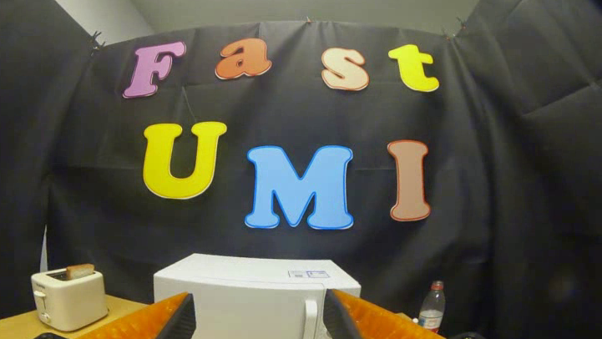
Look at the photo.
### The point at (83, 134) is how far from the camera? Use a full sentence.
Seen from the camera, the point at (83, 134) lies at a depth of 84.8 cm.

### Check which of the point at (346, 167) and the point at (286, 300) is farther from the camera. Use a full sentence.
For the point at (346, 167) versus the point at (286, 300), the deeper object is the point at (346, 167).

### What is the distance between the point at (397, 32) and the point at (209, 270), measured point to point? Use a full sentence.
The point at (397, 32) and the point at (209, 270) are 130.2 cm apart.

### What is the direct line distance between the point at (286, 300) and the point at (83, 134)? Use a full sentence.
The estimated distance from the point at (83, 134) to the point at (286, 300) is 104.5 cm.

### Estimate the distance from the camera to the point at (397, 32). Use a full sentence.
The camera sees the point at (397, 32) at a depth of 107.3 cm.

### Estimate the camera's range to the point at (209, 270). Use a full sentence.
The camera's distance to the point at (209, 270) comes out to 51.5 cm.

